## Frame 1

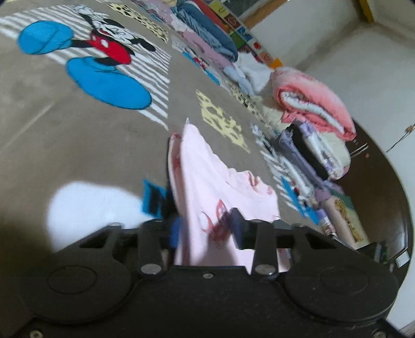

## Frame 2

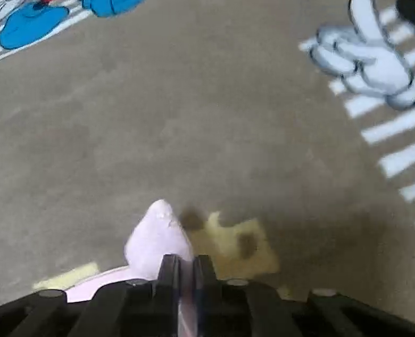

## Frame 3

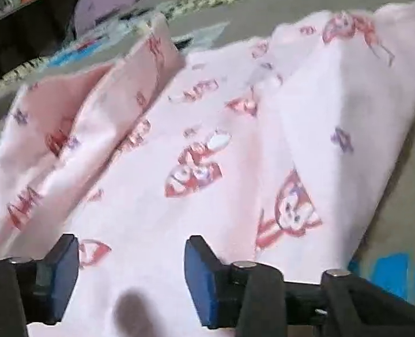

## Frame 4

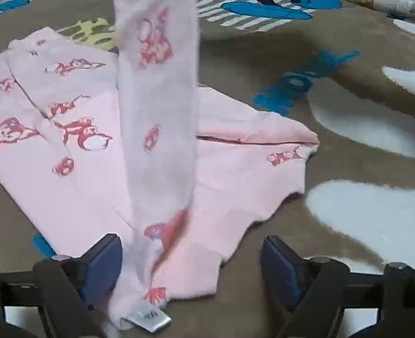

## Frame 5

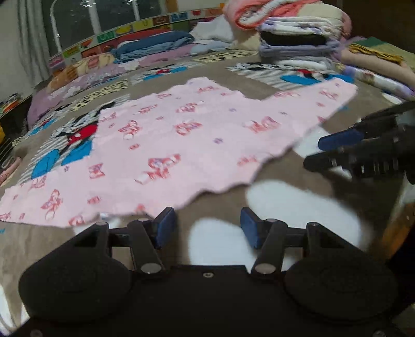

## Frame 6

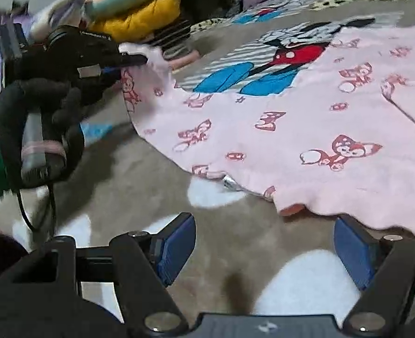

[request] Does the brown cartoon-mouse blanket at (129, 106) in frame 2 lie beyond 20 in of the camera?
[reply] No.
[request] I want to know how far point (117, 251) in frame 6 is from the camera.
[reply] 3.5 in.
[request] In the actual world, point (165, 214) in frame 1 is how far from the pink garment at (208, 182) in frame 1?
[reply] 1.9 in.
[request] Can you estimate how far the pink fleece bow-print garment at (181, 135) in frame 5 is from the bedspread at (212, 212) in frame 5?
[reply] 5.0 in.
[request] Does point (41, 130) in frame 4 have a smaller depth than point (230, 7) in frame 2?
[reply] Yes.
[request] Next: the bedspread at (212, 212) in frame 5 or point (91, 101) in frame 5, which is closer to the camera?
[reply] The bedspread at (212, 212) in frame 5.
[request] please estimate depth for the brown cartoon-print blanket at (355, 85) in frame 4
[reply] 11.5 in.
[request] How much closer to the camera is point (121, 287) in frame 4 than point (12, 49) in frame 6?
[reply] 4.8 in.
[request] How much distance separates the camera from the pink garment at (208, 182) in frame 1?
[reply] 6.6 in.
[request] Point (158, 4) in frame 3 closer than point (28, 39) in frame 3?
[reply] Yes.
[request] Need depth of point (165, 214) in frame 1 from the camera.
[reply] 5.4 in.
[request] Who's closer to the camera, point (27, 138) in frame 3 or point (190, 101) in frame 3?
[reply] Point (27, 138) in frame 3.
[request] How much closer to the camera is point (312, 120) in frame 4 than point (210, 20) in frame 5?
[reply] 46.7 in.
